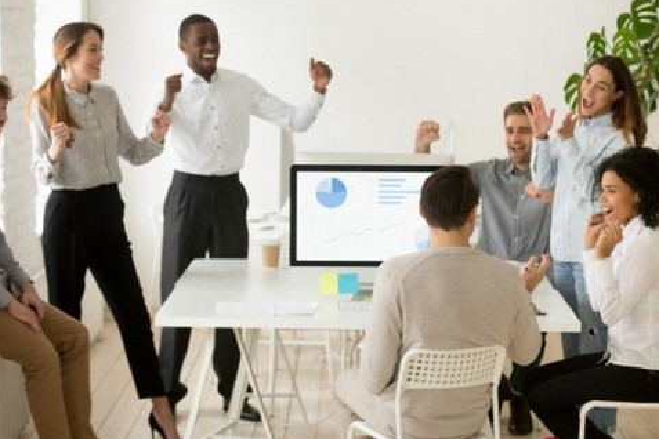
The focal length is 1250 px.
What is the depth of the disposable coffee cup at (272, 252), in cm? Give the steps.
Edge pixels: (271, 239), (271, 268)
True size ~ 10.5 cm
Size in the image = 268 - 239 = 29 px
Depth = focal length * true size / size in the image = 1250 * 10.5 / 29 = 452.6 cm
